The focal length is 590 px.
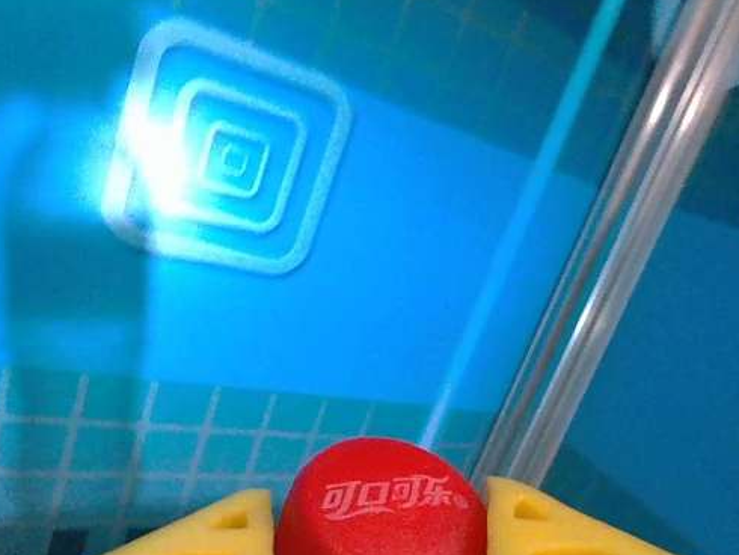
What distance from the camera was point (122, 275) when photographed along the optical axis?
31.0 centimetres

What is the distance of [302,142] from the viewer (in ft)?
1.071

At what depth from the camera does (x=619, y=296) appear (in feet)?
1.395

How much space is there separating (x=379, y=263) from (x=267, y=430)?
0.132 meters

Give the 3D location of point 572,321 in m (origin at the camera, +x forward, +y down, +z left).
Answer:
(0.428, 0.033, -0.147)

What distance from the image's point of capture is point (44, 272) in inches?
11.54

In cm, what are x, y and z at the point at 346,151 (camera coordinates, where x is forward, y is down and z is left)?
(33.9, -7.1, 1.3)

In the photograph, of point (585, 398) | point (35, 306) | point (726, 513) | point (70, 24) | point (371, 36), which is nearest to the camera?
point (70, 24)

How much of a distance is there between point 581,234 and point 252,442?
27.5 centimetres

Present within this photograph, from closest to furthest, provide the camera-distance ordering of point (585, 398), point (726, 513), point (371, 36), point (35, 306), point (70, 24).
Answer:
point (70, 24)
point (35, 306)
point (371, 36)
point (726, 513)
point (585, 398)

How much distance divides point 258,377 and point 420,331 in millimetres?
115

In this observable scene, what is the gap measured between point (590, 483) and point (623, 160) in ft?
0.771

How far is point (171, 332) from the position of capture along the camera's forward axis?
0.332 meters

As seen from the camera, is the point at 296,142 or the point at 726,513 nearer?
the point at 296,142

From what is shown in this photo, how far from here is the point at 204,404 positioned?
1.172 ft

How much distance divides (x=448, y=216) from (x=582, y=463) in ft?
0.715

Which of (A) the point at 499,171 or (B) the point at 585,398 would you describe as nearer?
(A) the point at 499,171

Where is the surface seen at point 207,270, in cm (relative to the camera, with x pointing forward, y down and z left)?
(32.9, -0.4, 9.0)

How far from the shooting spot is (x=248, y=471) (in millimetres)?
388

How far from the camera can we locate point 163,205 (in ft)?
1.006

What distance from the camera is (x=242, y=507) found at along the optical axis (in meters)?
0.082

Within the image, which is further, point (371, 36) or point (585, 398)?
point (585, 398)

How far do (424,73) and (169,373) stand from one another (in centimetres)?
22.7
